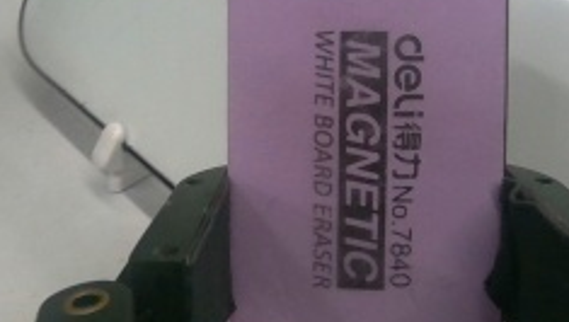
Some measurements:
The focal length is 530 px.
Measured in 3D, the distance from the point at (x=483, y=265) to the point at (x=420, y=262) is 1.1 centimetres.
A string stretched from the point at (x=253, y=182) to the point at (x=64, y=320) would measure 4.0 centimetres.
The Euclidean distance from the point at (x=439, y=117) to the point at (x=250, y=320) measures 5.0 centimetres.
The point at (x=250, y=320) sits 9.7 centimetres from the camera.
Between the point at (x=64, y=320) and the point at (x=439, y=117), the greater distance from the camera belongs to the point at (x=439, y=117).
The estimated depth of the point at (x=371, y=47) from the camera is 9.0 centimetres.
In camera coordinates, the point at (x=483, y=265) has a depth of 9.1 centimetres.
